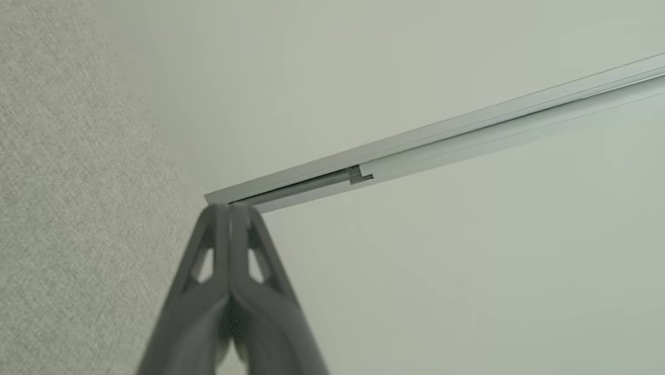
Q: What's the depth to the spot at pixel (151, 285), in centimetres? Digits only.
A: 27.7
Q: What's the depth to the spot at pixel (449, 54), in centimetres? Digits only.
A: 67.3
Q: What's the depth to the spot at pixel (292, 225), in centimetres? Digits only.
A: 79.5
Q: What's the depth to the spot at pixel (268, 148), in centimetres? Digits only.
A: 72.3
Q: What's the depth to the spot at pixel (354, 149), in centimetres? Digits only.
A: 73.3
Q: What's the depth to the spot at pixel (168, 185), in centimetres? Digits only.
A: 34.7
